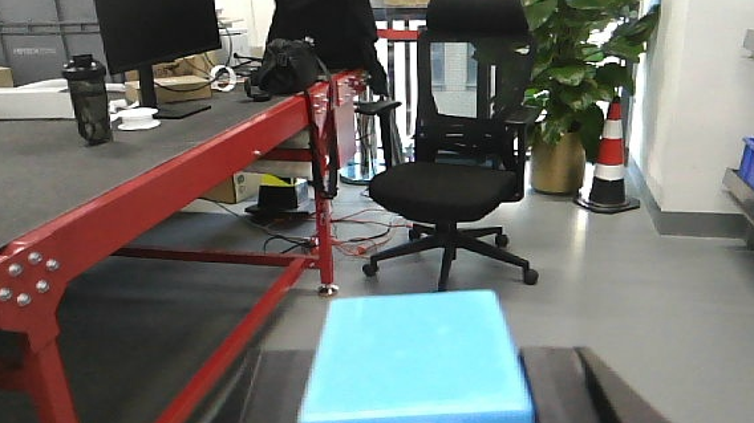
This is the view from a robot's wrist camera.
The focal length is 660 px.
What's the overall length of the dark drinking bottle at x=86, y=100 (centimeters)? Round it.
21
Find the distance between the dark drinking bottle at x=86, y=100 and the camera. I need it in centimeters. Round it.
153
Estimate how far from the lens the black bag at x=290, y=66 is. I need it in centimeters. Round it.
203
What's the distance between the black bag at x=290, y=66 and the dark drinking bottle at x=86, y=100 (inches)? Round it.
26
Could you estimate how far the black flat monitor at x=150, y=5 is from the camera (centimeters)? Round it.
171
